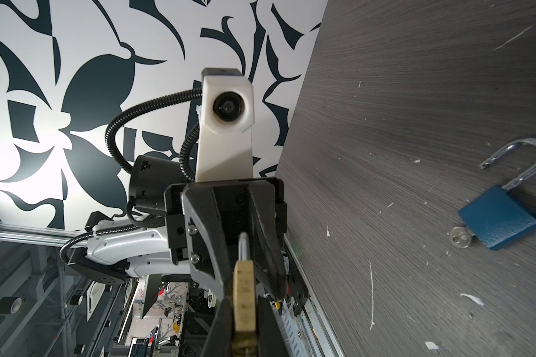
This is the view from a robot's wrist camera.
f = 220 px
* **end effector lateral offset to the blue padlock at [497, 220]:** Right: 20.0 cm
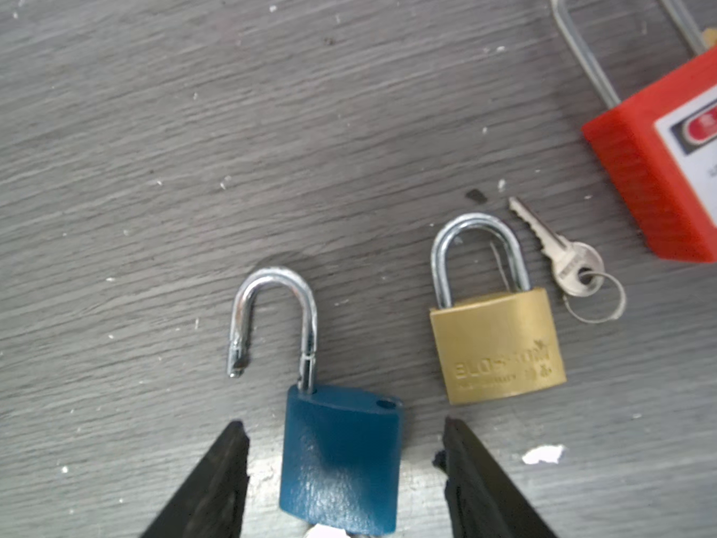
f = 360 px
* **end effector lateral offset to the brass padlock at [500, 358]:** Right: 4.7 cm
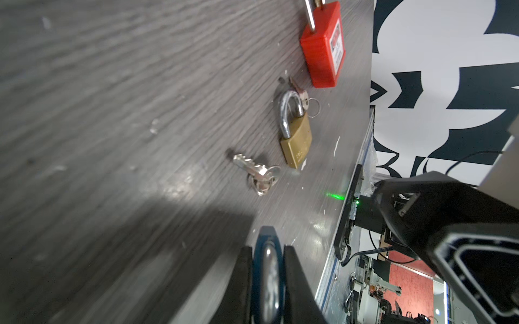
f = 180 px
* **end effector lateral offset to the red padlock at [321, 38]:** Right: 4.1 cm
